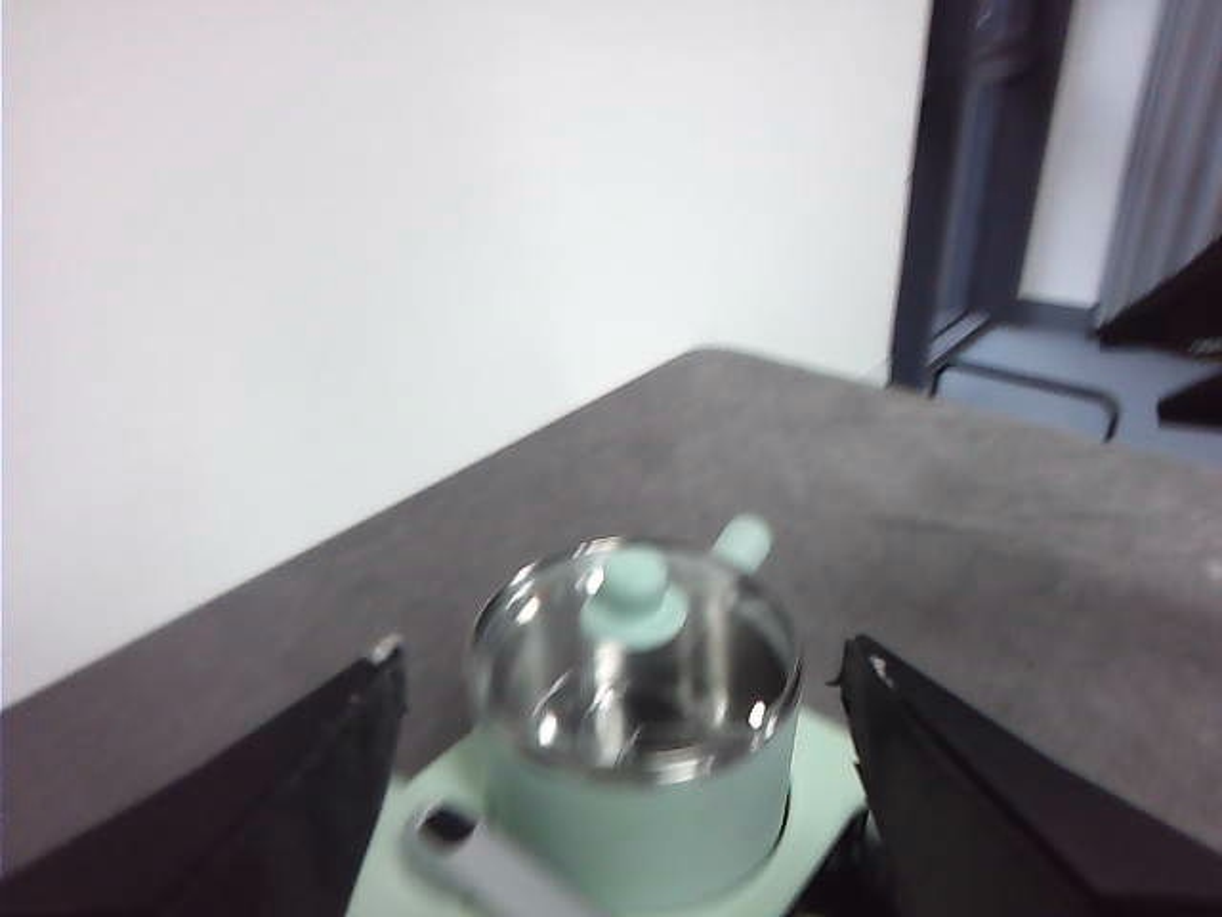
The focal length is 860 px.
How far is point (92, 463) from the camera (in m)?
0.60
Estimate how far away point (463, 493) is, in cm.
82.6
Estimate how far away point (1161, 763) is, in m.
0.52
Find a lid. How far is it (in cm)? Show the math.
Location: (655, 640)
Opposite edges: (473, 688), (793, 635)
Size in the image = √((793 - 473)² + (688 - 635)²) = 324 px
Real size ≈ 15.4 cm
Depth = focal length · real size / size in the image = 860 · 15.4 / 324 = 40.9 cm
